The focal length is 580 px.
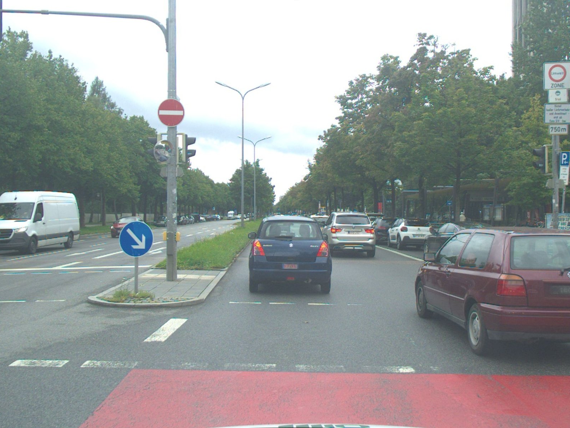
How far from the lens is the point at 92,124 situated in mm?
55189

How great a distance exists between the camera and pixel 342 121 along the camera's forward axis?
1922 inches

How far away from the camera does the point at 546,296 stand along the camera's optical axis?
550 centimetres

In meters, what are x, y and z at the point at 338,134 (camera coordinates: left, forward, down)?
(-4.45, 47.40, -6.24)

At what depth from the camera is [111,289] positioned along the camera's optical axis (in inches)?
458

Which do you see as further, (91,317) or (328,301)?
(328,301)

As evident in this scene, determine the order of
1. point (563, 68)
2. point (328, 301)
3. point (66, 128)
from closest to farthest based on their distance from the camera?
point (328, 301), point (563, 68), point (66, 128)

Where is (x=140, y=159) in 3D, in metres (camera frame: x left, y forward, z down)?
(18.96, 75.93, -6.87)

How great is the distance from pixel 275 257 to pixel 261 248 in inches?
14.5

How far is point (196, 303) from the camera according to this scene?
977 centimetres

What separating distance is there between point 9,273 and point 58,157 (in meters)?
28.4

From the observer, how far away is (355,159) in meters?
45.7

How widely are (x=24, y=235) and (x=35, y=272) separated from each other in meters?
8.36

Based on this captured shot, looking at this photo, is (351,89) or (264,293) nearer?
(264,293)

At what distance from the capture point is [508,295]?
5822 millimetres

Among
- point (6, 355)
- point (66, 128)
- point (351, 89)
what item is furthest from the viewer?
point (351, 89)

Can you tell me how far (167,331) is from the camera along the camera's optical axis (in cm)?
751

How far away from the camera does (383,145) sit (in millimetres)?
34102

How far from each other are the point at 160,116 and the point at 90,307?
189 inches

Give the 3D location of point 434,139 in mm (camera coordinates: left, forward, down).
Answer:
(-7100, 27250, -3363)

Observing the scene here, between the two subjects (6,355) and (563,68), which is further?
(563,68)

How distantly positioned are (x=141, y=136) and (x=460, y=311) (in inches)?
2990

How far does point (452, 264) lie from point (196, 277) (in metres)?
7.31
